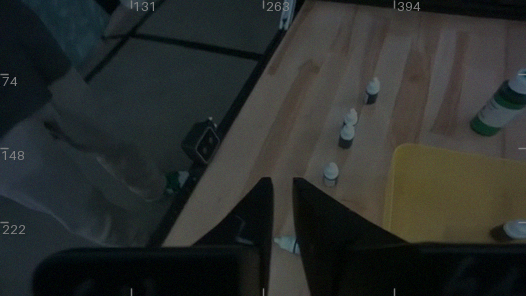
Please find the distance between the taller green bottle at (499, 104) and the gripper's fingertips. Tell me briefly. The taller green bottle at (499, 104) is 358 millimeters away.
